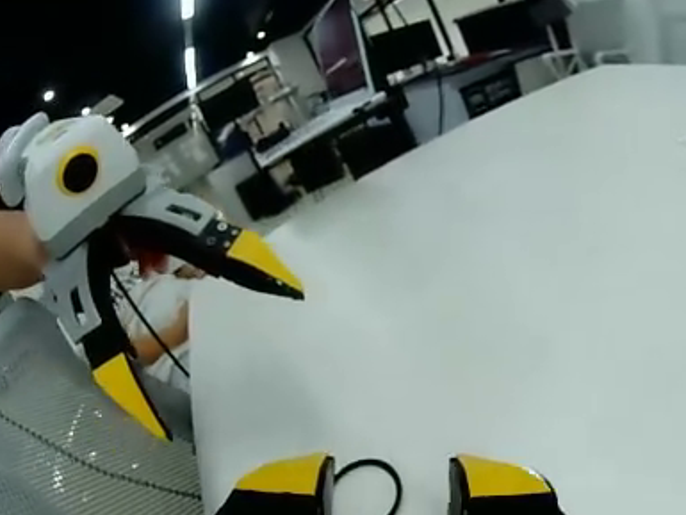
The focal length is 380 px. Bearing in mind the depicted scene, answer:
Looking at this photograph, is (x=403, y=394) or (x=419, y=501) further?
(x=403, y=394)

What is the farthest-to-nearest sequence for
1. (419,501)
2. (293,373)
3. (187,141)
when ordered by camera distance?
1. (187,141)
2. (293,373)
3. (419,501)

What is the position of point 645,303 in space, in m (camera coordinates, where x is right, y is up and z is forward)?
(0.178, -0.027, 0.169)

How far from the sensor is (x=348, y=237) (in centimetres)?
44.0

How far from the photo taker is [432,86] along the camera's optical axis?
168.1cm

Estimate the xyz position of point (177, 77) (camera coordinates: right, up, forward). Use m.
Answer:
(-2.000, 2.092, 3.764)

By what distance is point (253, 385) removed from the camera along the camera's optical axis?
0.926 feet

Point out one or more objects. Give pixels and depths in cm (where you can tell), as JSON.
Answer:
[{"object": "rubber ring", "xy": [364, 496]}, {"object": "white counter", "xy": [674, 282], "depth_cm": 16.7}]

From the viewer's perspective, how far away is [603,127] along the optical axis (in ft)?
1.324

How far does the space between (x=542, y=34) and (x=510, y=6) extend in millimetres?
533

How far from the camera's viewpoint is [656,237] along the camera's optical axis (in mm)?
204

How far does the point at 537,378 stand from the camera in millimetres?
173

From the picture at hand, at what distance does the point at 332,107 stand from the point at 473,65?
1189 mm

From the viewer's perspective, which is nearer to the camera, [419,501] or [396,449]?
[419,501]

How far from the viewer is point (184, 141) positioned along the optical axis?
389.3 cm

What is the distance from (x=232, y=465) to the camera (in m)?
0.218

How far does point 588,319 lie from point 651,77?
2.423 feet

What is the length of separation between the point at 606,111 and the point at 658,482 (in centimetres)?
55.6
